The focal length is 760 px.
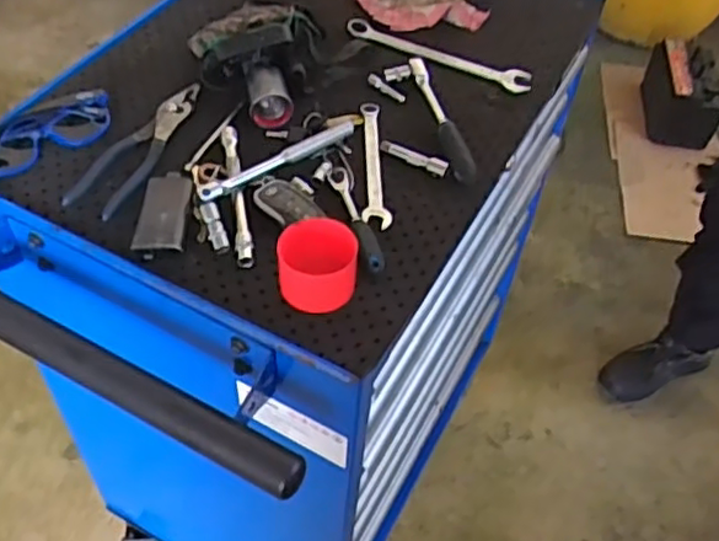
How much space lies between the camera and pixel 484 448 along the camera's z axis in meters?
1.626

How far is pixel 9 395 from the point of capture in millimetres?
1649

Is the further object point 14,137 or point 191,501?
point 191,501

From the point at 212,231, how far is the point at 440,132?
26.5 centimetres

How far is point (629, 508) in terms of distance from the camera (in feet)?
5.097

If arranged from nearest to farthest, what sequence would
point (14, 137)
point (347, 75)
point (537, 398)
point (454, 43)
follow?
point (14, 137), point (347, 75), point (454, 43), point (537, 398)

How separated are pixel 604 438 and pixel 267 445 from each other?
4.061 feet

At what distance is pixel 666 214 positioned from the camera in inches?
82.33

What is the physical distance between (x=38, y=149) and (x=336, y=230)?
0.339 meters

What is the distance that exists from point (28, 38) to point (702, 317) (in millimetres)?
2183

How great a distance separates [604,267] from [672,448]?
511mm

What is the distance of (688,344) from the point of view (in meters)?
1.684

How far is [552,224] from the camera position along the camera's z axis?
2.057m

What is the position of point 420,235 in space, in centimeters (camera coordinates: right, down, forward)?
(5.7, -3.3, 71.3)

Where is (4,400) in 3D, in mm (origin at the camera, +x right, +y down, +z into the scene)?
(-769, 281, 1640)

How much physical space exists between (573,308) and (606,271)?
15.1cm

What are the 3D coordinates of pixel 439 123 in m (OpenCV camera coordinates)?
(0.083, -0.153, 0.799)

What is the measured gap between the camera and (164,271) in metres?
0.670

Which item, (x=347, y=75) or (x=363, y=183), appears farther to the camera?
(x=347, y=75)

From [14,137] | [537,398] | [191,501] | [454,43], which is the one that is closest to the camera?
[14,137]

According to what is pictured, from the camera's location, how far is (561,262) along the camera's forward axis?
6.503 ft

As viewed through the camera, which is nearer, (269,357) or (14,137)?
(269,357)

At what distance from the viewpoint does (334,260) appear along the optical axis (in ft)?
2.084
